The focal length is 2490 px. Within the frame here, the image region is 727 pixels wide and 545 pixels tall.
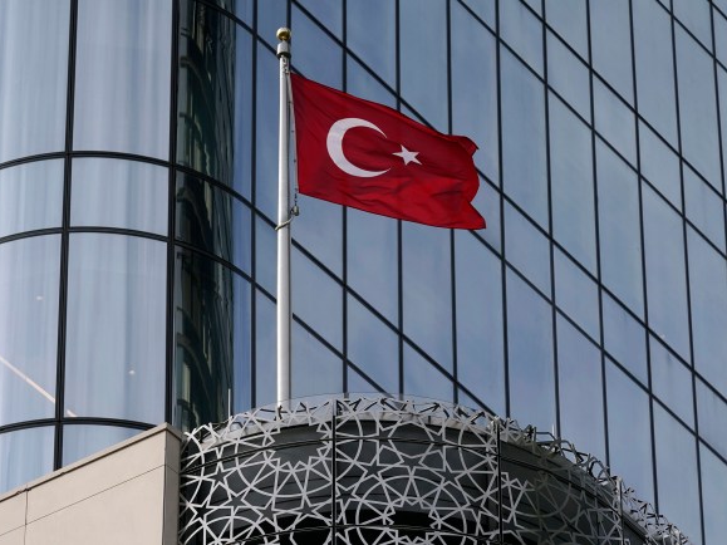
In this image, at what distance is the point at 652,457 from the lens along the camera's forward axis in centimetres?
5073

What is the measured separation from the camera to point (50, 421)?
37.7m

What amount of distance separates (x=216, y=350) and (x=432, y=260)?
758 cm

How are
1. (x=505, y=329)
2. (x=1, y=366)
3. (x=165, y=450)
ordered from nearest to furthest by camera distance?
(x=165, y=450) → (x=1, y=366) → (x=505, y=329)

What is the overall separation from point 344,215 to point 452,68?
20.2ft

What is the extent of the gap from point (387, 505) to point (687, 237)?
82.8ft

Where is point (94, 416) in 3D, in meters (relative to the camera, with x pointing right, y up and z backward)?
(-4.08, -2.18, -37.77)

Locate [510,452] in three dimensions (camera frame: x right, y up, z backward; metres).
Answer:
(1.95, -2.39, -32.93)

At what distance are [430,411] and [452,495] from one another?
1.37m

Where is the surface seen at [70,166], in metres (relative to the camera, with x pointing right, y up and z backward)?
(-4.70, 1.70, -39.93)

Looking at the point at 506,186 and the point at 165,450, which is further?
the point at 506,186

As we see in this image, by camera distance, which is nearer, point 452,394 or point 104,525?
point 104,525

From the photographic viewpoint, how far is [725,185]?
58745 millimetres

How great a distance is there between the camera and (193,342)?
128 feet

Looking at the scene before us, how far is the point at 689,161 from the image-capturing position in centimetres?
5731

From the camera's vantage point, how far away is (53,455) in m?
37.4

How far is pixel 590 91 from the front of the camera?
5404 centimetres

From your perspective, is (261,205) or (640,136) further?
(640,136)

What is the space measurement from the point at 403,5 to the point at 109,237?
35.8 ft

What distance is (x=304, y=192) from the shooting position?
35254 mm

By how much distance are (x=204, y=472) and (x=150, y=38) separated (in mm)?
11158

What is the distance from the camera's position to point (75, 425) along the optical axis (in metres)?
37.6

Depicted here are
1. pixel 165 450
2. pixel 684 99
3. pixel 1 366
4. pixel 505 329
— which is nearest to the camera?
pixel 165 450
